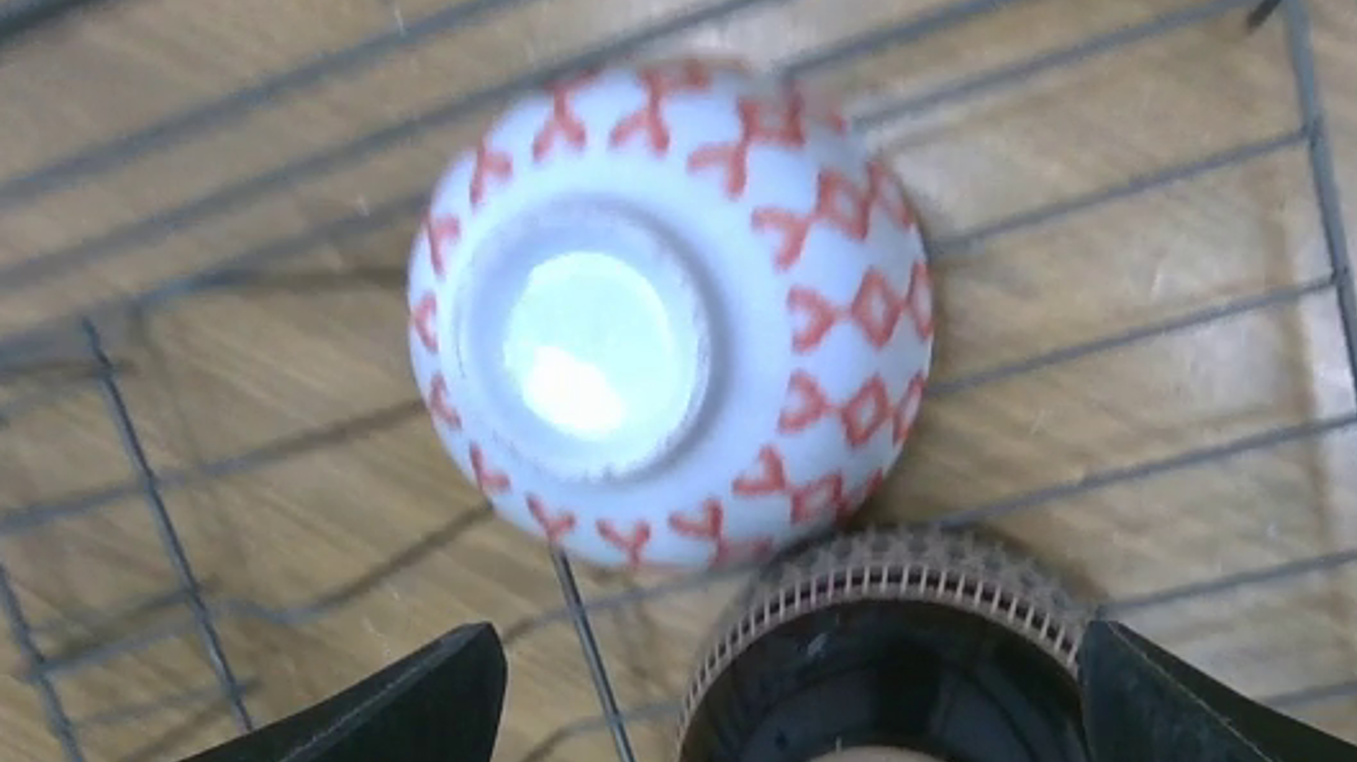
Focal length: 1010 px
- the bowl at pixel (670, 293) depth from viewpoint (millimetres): 176
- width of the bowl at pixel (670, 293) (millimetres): 106
